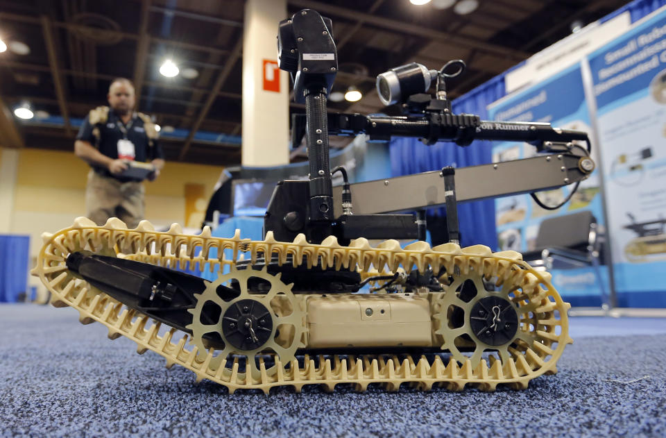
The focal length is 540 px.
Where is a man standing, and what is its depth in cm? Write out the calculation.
Pixel: (118, 157)
Opposite edges: (117, 216), (120, 78)
Size in pixels = sqrt((120 - 117)^2 + (216 - 78)^2) = 138 px
True size ≈ 93.1 cm
Depth = focal length * true size / size in pixels = 540 * 93.1 / 138 = 364.3 cm
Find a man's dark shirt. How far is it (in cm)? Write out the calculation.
Pixel: (117, 135)
Opposite edges: (78, 130), (163, 153)
Size in pixels = sqrt((163 - 78)^2 + (153 - 130)^2) = 88 px
True size ≈ 60.1 cm
Depth = focal length * true size / size in pixels = 540 * 60.1 / 88 = 368.8 cm
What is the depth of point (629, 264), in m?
4.79
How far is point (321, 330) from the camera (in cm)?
172.5
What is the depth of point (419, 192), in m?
2.09
